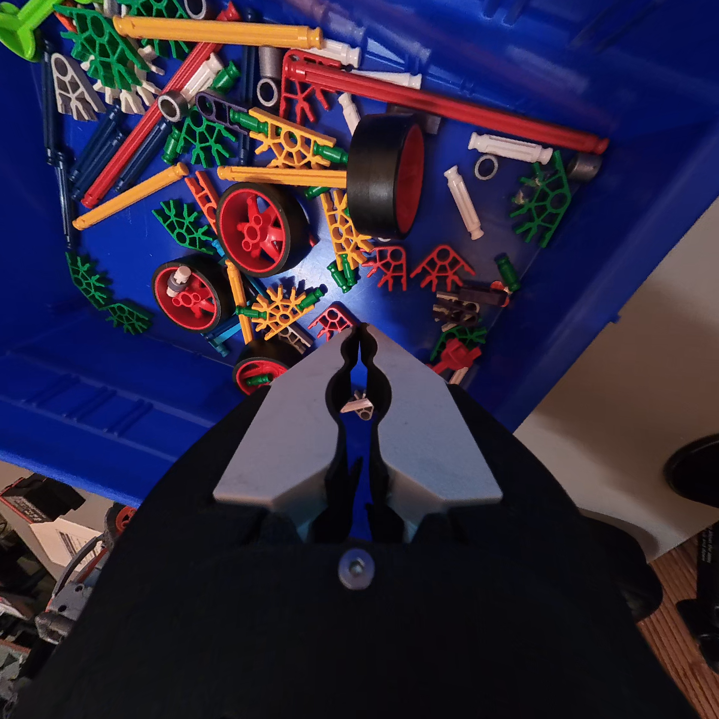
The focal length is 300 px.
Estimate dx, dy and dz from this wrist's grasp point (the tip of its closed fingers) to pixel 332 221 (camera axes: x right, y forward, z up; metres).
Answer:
(-0.014, 0.003, 0.055)

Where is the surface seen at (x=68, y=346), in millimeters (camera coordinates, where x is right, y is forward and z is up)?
(-188, 195, 9)

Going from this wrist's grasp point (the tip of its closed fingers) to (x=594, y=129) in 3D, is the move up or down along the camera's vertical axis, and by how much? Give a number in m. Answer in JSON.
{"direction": "up", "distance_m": 0.072}

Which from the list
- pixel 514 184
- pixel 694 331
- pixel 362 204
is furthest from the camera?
pixel 694 331

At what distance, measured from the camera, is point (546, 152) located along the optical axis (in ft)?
0.40

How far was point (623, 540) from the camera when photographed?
23.0cm

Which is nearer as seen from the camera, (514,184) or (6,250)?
(514,184)

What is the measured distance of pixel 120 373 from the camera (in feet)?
0.63

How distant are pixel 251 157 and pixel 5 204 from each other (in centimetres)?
13.1

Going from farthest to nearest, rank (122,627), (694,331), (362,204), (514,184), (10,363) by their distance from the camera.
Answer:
(10,363) → (694,331) → (514,184) → (362,204) → (122,627)

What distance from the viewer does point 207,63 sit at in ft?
0.42

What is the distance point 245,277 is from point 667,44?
17.5cm

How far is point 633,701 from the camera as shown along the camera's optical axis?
3.7cm

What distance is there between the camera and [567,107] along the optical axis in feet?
0.35

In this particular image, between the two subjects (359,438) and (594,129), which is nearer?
(594,129)

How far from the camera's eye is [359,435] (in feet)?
0.67

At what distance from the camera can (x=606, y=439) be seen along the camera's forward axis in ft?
0.65

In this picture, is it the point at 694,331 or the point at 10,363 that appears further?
the point at 10,363

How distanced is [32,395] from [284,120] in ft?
0.64

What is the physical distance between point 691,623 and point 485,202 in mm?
341

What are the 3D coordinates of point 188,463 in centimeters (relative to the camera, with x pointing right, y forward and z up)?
(-4.0, 7.1, -2.4)

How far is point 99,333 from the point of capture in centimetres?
20.8

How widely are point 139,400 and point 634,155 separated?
0.851 ft

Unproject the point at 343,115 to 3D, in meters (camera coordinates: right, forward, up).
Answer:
(-0.007, 0.133, 0.108)

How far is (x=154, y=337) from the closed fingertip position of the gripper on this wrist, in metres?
0.16

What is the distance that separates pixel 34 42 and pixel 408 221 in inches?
7.09

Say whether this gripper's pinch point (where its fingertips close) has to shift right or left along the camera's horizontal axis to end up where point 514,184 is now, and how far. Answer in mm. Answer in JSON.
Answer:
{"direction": "right", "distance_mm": 69}
